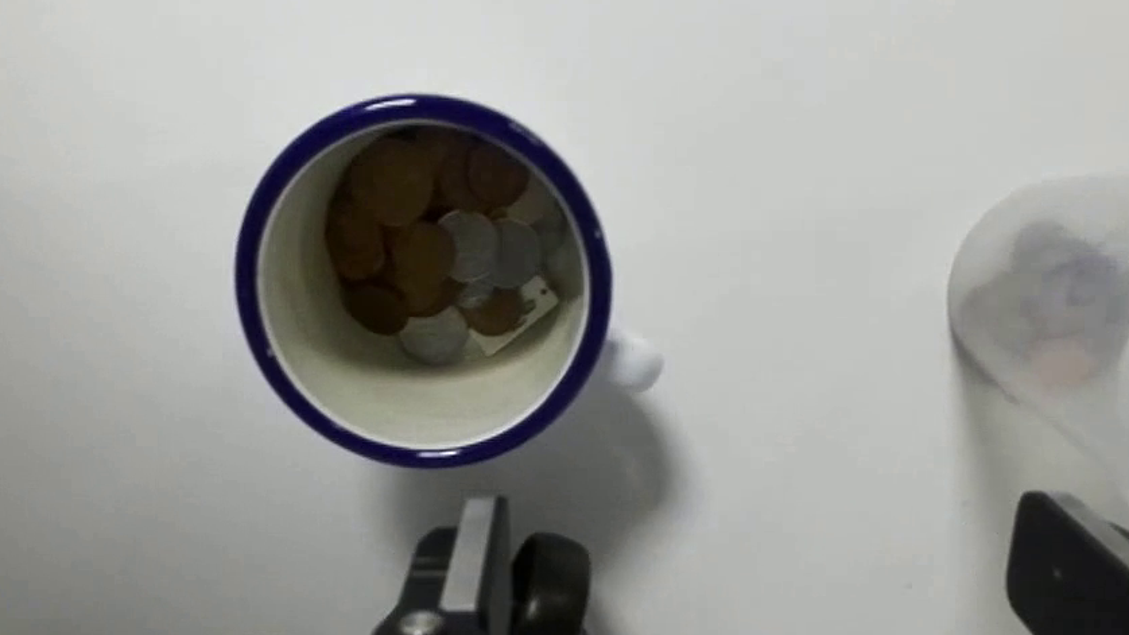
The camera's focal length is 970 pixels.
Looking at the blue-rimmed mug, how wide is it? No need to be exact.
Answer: About 90 mm.
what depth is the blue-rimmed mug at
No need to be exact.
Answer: About 276 mm.
